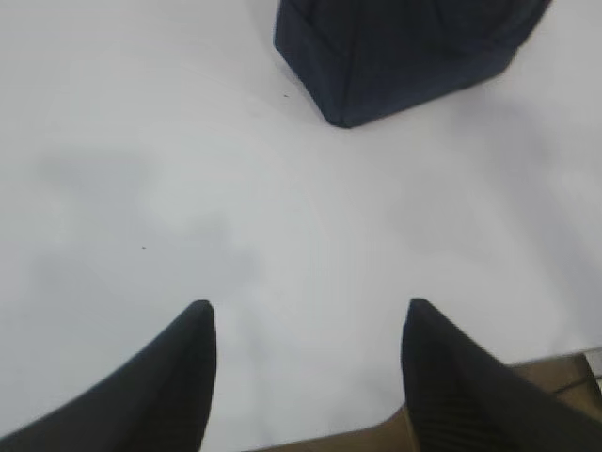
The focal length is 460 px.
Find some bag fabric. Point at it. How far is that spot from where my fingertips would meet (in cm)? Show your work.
Where the fingertips would meet: pixel (309, 332), depth ≈ 12.0 cm
Bag fabric: pixel (371, 58), depth ≈ 36.0 cm
Forward = object depth - fingertip depth = 36.0 - 12.0 = 24.0 cm
Right of the fingertips ≈ 5.2 cm
Down from the fingertips ≈ -14.9 cm
Distance = √(forward² + right² + down²) = √(24.0² + 5.2² + (-14.9)²) = 28.7 cm
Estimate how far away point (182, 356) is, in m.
0.09
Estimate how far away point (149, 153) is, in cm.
40.6
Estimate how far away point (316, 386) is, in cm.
32.0
